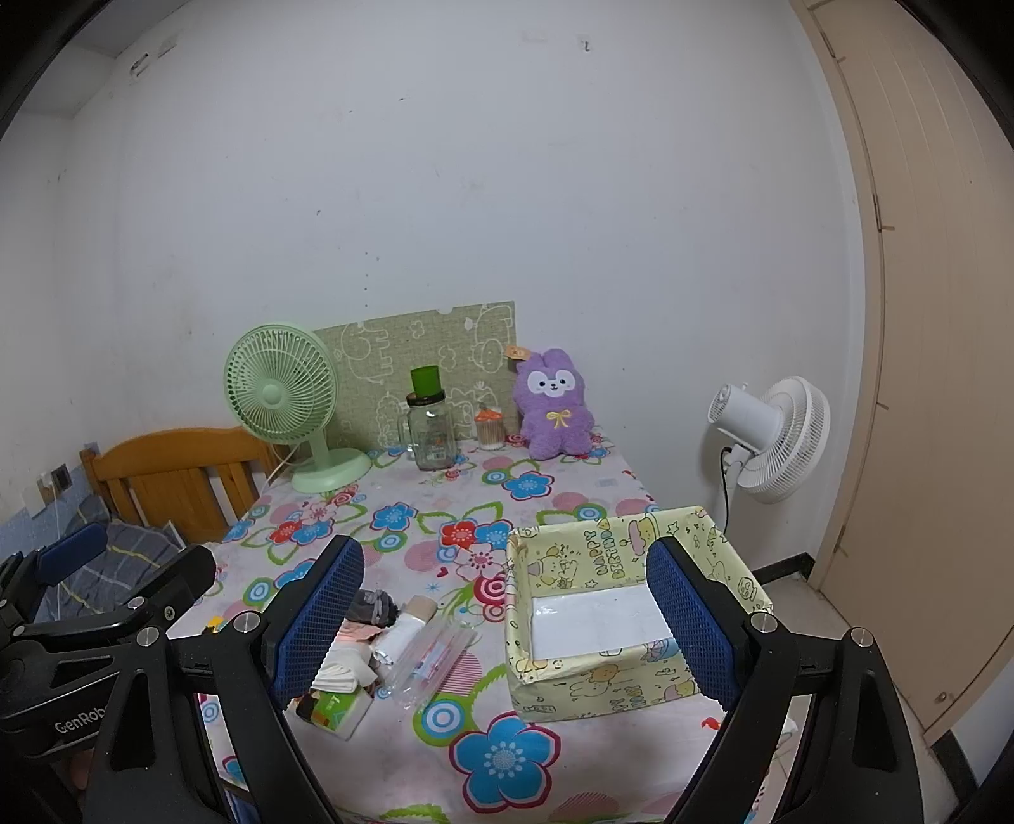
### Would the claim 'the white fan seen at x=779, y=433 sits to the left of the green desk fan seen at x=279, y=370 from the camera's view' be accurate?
no

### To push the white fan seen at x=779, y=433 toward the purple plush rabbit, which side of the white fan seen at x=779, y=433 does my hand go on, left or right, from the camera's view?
right

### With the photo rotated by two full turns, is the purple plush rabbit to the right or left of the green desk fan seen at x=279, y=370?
right

